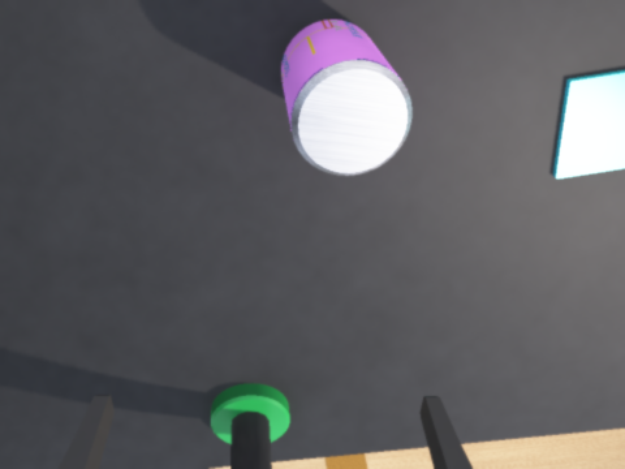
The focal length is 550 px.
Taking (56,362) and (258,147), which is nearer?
(258,147)

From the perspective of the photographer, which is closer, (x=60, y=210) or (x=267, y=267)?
(x=60, y=210)

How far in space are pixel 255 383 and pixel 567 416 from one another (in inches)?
15.45

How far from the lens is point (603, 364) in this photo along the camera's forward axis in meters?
0.651

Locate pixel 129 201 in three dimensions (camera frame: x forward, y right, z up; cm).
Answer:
(46.8, -15.9, 2.9)

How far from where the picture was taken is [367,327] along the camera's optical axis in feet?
1.906

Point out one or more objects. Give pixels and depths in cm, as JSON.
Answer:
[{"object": "tile", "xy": [615, 119], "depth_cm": 46.9}, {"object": "can", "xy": [343, 99], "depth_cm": 32.3}]

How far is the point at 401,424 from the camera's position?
677 mm

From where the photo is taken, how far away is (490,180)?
496 millimetres

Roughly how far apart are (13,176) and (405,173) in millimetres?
332

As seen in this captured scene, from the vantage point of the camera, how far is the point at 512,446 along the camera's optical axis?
7.048 feet

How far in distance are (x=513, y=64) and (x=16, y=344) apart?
53.1 centimetres

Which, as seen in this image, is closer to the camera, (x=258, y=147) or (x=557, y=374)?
(x=258, y=147)

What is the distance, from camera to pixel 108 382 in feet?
1.927

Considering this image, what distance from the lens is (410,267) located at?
542mm

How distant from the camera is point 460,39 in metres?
0.423

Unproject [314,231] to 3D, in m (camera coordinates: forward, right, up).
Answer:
(0.506, 0.002, 0.003)

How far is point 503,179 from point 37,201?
407 mm
